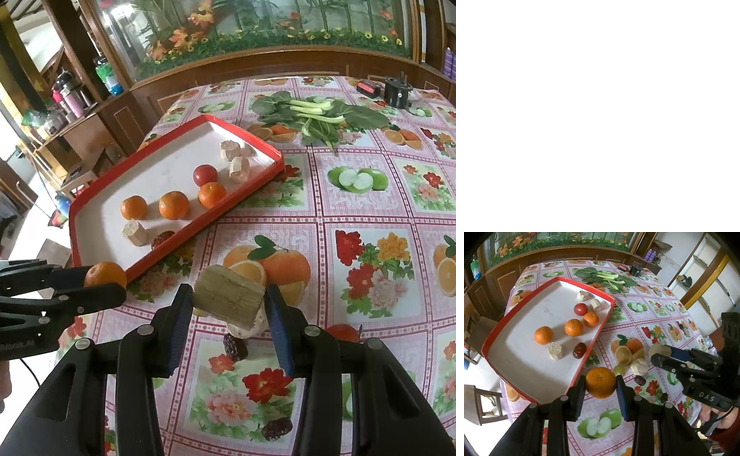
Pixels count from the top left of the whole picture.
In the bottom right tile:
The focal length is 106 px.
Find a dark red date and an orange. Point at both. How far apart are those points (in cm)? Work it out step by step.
Dark red date: at (579, 350), depth ≈ 18.2 cm
Orange: at (600, 382), depth ≈ 10.2 cm
Difference across the image ≈ 4.9 cm
Depth difference = 18.2 − 10.2 = 8.0 cm
Straight-line distance = √(difference across the image² + depth difference²) = √(4.9² + 8.0²) = 9.4 cm
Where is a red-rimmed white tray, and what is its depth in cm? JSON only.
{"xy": [541, 301], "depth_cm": 22.6}
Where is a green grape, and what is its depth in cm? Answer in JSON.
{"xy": [619, 370], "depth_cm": 19.2}
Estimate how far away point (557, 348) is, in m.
0.164
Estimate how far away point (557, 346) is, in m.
0.167
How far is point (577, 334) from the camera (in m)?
0.195
